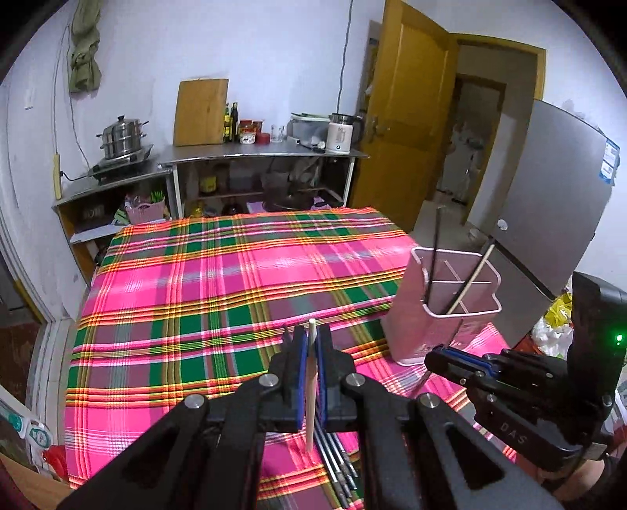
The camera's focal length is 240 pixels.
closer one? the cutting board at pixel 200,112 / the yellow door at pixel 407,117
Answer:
the cutting board
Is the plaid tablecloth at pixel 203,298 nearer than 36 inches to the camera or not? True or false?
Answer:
true
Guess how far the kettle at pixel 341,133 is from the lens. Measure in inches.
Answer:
about 46.5 inches
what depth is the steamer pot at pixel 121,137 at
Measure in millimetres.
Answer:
about 796 millimetres
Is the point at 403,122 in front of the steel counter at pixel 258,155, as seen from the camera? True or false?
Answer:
false
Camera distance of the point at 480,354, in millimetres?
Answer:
about 326 millimetres
